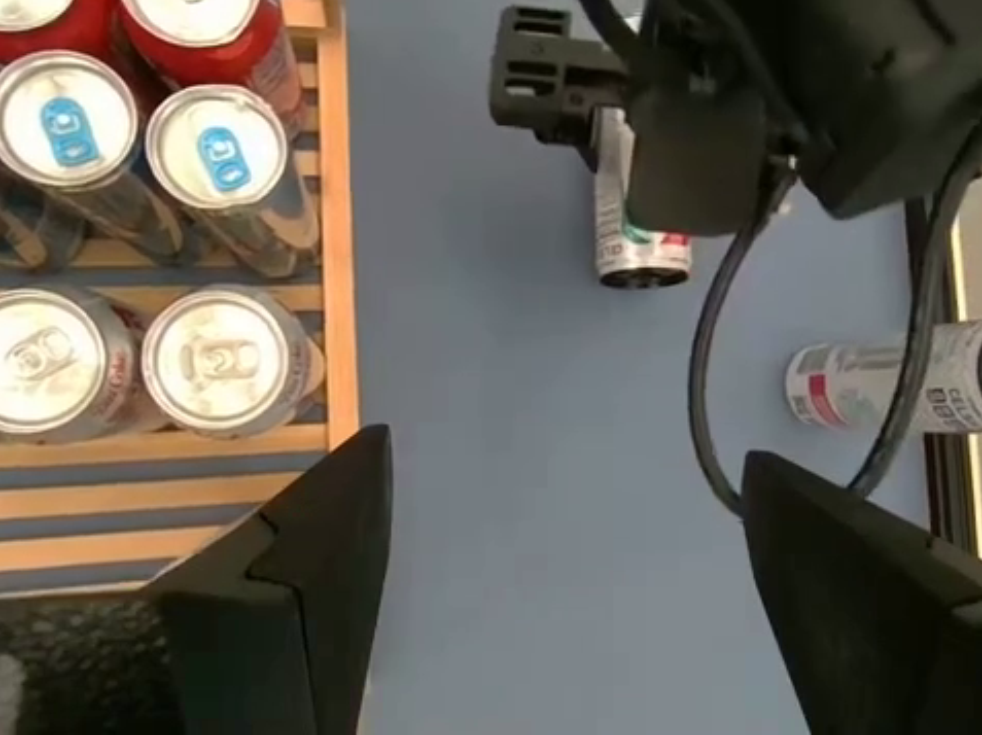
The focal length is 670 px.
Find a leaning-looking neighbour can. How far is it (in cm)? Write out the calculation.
Pixel: (215, 145)
Edge pixels: (202, 219), (282, 139)
Apparent span = √((282 - 202)² + (219 - 139)²) = 113 px
Real span ≈ 4.5 cm
Distance from the camera = focal length · real span / apparent span = 670 · 4.5 / 113 = 26.7 cm
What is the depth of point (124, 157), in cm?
25.0
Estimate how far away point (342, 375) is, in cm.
38.2
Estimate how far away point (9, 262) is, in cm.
33.6
